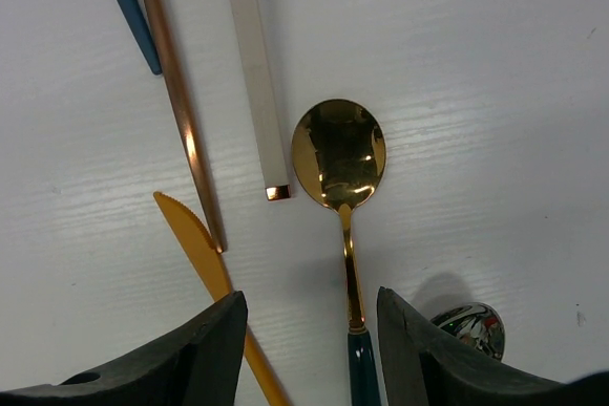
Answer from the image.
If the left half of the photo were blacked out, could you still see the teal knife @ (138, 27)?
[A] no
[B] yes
A
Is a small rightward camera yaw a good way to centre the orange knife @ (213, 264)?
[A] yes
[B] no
B
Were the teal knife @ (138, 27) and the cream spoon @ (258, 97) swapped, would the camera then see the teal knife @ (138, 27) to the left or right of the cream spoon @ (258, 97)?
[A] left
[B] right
B
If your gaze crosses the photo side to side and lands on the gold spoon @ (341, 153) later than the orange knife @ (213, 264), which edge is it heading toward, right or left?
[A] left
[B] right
B
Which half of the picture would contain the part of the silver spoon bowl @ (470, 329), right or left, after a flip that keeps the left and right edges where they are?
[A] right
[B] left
A
